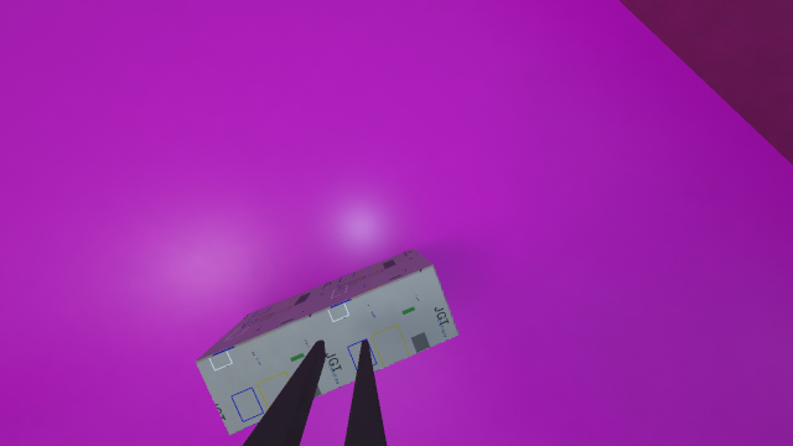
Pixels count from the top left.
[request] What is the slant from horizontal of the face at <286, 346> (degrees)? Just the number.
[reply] 0
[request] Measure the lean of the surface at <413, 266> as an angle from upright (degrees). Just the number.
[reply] 1
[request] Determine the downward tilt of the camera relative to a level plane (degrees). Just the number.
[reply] 83
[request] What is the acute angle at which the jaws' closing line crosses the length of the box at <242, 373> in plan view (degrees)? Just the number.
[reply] 21
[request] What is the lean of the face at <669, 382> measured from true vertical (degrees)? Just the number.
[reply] 90
